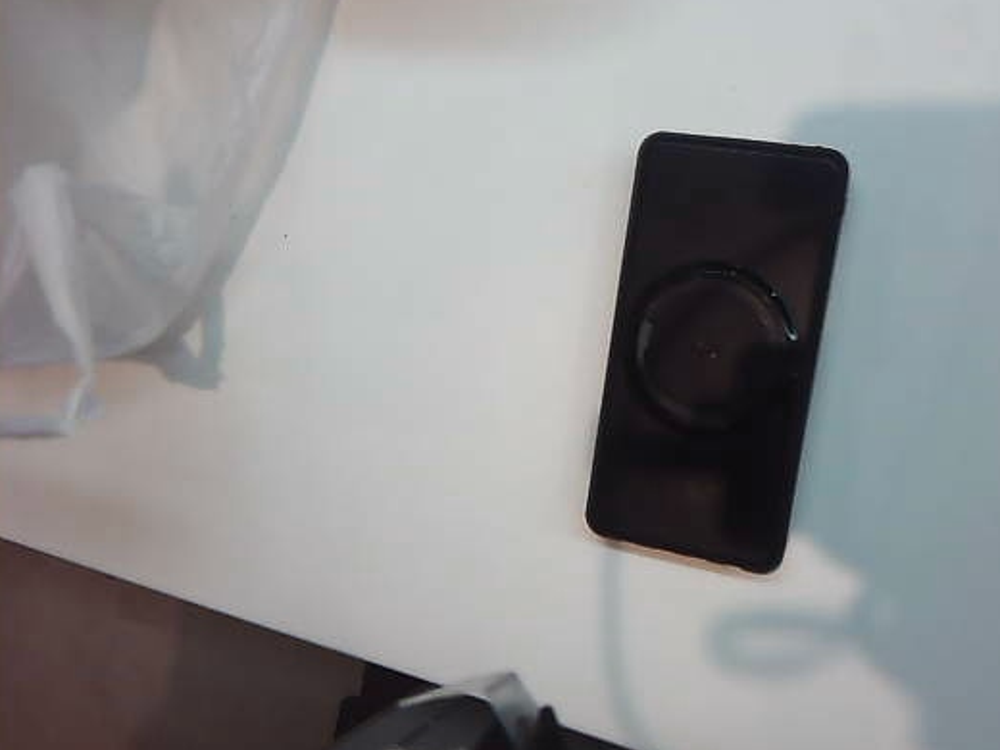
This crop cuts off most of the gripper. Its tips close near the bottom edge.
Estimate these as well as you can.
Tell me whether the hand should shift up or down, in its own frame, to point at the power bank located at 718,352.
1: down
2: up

1

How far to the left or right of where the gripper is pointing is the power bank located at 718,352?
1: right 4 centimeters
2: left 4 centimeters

1

